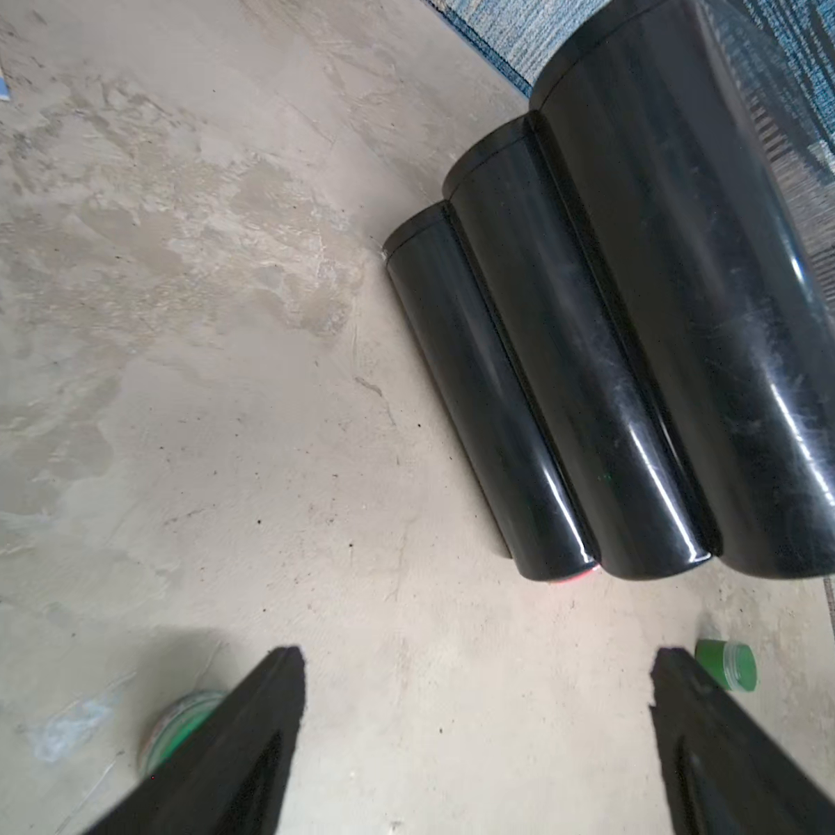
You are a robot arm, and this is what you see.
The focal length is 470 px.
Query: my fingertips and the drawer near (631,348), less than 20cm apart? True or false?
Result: True.
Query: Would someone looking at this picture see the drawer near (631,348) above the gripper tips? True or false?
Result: True.
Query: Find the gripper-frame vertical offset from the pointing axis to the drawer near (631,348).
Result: 2.0cm up.
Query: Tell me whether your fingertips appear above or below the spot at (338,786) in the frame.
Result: Above.
